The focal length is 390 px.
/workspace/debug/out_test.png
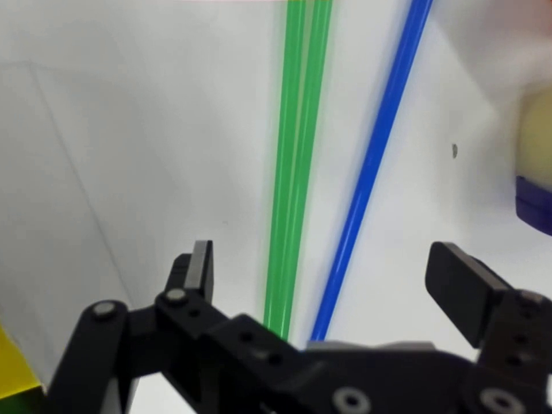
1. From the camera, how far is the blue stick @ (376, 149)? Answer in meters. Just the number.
0.203
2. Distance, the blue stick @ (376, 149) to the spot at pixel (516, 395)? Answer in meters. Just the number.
0.143
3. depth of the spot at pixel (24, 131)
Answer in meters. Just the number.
0.158
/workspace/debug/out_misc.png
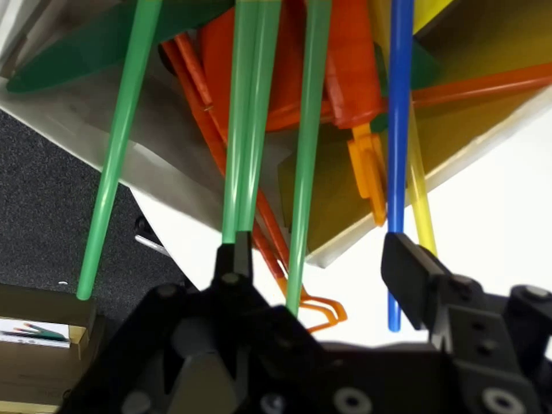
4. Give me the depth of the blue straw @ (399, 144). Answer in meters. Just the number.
0.170
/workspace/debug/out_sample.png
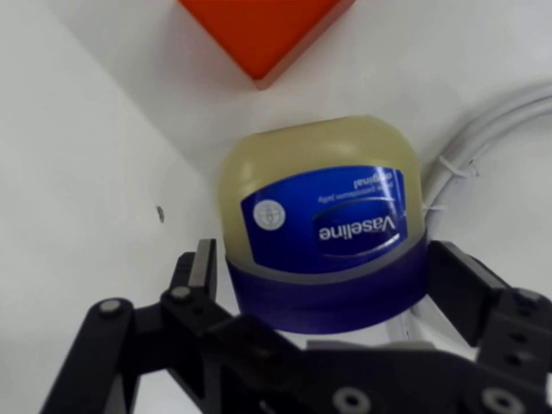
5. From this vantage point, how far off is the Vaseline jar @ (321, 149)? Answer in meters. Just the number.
0.128
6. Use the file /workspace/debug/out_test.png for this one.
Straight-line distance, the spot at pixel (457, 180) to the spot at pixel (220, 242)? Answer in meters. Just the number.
0.130
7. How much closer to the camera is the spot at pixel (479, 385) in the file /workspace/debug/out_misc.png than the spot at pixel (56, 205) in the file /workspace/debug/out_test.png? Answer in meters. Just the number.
0.092
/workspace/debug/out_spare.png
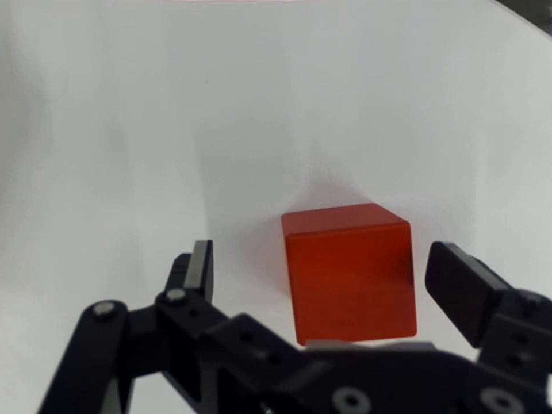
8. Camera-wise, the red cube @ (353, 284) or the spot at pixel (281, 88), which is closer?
red cube @ (353, 284)
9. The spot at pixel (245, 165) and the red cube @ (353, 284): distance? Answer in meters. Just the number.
0.082
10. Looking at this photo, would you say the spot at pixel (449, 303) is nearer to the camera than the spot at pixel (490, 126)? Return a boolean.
true
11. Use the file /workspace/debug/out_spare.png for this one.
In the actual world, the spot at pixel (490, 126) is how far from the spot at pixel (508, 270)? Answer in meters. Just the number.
0.076
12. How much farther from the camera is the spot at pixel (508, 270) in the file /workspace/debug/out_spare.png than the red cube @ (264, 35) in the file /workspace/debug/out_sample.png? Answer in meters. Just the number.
0.110
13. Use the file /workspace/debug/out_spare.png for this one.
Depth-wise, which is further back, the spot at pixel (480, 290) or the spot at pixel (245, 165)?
spot at pixel (245, 165)
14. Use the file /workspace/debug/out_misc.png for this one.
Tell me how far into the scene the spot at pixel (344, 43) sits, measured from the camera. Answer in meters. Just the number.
0.149
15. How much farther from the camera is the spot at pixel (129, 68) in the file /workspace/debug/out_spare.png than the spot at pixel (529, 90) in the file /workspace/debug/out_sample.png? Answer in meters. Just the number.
0.034
